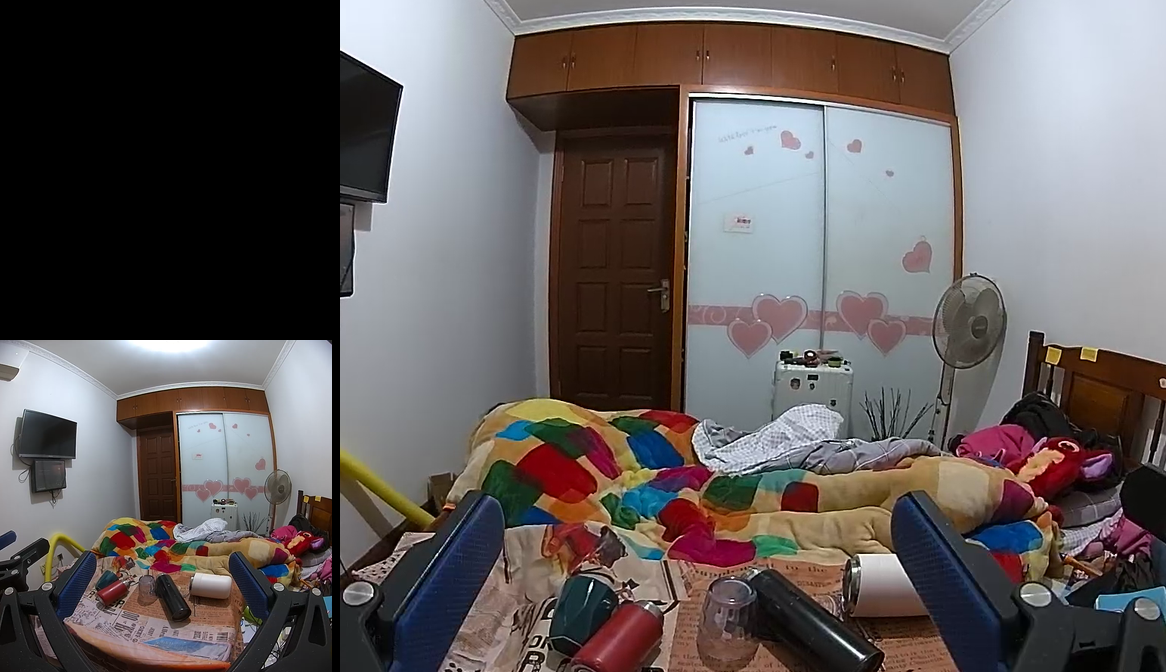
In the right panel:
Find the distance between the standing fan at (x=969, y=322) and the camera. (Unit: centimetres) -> about 191.6 centimetres
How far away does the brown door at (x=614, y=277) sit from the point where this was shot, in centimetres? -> about 291.9 centimetres
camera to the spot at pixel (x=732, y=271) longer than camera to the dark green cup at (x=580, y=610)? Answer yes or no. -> yes
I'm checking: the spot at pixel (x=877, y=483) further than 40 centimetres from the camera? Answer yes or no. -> yes
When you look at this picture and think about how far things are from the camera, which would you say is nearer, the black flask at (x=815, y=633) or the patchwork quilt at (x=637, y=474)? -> the black flask
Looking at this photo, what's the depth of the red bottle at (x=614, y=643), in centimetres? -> about 38.6 centimetres
